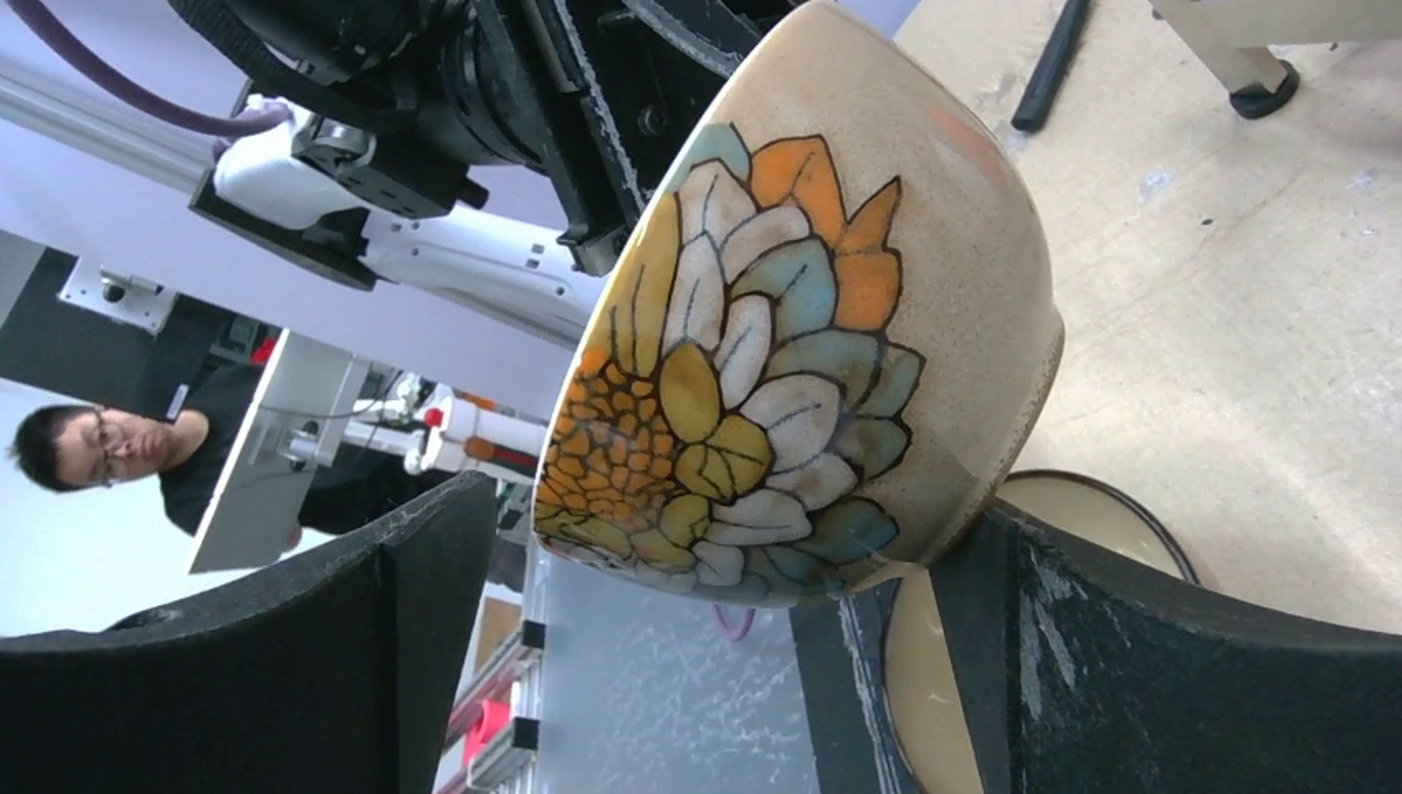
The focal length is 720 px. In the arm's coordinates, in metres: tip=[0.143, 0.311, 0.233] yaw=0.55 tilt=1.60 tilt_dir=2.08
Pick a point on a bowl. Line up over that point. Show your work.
Bowl: at (820, 354)
Spot straight below the gripper: (1248, 690)
Error right in the picture ≈ 0.057 m (as if seen from straight overhead; perspective puts the point's pixel left of the landing spot)
Error up in the picture ≈ -0.021 m (as if seen from straight overhead; perspective puts the point's pixel above the landing spot)
Picture right, in the arm's axes = (cos(yaw), sin(yaw)) = (cos(0.55), sin(0.55)) = (0.853, 0.523)
Picture up, in the arm's axes = (-sin(yaw), cos(yaw)) = (-0.523, 0.853)
Move = error right × picture right + error up × picture up = 0.057 × (0.853, 0.523) + (-0.021) × (-0.523, 0.853) = (0.060, 0.012) m
New position = tip + move = (0.143, 0.311) + (0.060, 0.012) = (0.203, 0.323) m
Length of the move = √(0.060² + 0.012²) = 0.061 m
Lined up before moving (within 0.02 m)? 0.061 ≥ 0.02, so no
